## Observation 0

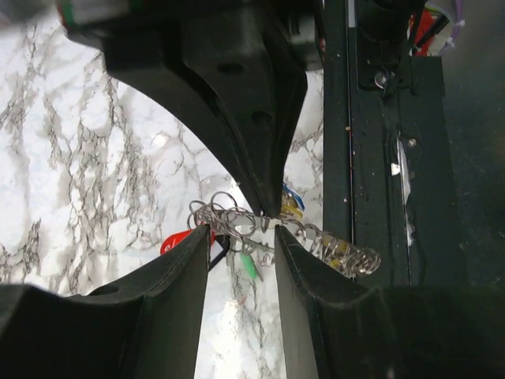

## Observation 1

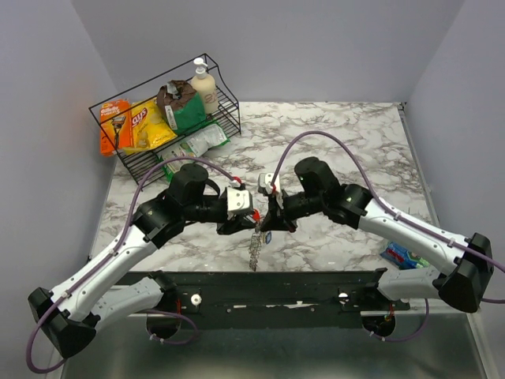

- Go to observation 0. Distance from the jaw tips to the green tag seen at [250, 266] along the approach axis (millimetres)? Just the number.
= 91
